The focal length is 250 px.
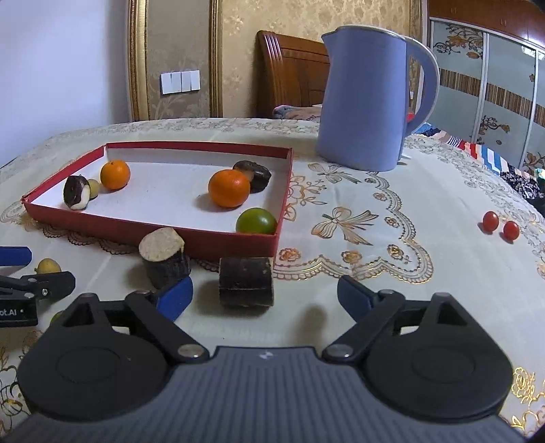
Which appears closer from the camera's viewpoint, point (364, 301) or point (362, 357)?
point (362, 357)

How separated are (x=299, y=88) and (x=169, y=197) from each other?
1174 mm

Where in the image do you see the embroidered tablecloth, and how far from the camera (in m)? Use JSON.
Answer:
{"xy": [358, 211], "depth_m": 0.262}

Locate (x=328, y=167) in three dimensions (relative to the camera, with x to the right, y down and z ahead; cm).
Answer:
(9.4, -7.0, 36.1)

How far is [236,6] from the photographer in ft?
2.95

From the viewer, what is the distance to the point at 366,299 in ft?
0.32

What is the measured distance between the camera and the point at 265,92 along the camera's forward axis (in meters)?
1.16

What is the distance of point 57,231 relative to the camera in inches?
8.49

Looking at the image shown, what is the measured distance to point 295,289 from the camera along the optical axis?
0.18 metres

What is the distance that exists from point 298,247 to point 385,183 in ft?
0.64

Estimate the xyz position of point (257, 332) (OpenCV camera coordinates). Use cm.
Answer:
(-0.5, 7.2, 14.6)

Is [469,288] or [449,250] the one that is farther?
[449,250]

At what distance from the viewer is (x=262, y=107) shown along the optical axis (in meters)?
1.21

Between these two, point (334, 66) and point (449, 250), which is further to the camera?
point (334, 66)

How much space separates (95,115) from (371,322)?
1132 mm

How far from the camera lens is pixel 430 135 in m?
1.52

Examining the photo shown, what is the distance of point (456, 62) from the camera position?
2.10 m

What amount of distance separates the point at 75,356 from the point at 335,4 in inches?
75.40
